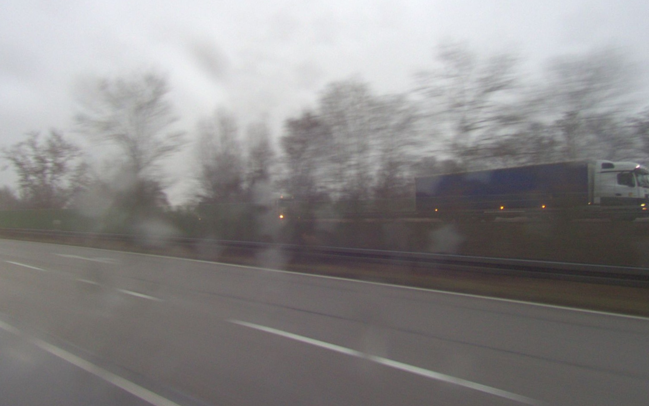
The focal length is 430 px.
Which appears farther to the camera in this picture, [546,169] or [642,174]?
[546,169]

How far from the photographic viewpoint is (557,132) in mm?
20709

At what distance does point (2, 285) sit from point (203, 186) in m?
26.6

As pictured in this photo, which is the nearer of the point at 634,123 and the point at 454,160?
the point at 634,123

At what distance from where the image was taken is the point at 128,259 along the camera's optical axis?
47.5 feet

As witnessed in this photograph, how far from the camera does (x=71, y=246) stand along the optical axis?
20241 millimetres

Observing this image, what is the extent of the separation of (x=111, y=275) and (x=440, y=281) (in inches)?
312

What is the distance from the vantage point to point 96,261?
1349 cm

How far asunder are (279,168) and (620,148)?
68.9 ft

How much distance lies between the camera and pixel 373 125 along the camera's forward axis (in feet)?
103

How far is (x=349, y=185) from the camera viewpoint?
28.3 m

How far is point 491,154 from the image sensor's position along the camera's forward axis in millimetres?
24622

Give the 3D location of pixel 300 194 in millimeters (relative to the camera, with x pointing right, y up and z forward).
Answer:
(-2126, 680, 36946)

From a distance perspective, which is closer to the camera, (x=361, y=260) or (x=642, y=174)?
(x=361, y=260)

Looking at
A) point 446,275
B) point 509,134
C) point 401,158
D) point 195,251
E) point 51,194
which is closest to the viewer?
point 446,275

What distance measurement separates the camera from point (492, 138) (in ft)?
82.9

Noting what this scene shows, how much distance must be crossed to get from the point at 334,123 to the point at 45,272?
19475 millimetres

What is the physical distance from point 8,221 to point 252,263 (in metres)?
25.9

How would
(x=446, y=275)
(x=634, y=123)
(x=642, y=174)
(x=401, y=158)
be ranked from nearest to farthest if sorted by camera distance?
(x=446, y=275) → (x=642, y=174) → (x=634, y=123) → (x=401, y=158)

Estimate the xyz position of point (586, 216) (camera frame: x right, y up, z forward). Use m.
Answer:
(11.57, -0.58, 19.92)

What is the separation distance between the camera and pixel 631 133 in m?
18.1

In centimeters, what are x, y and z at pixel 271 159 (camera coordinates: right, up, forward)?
(-417, 329, 3352)

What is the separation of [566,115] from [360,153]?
12.2 meters
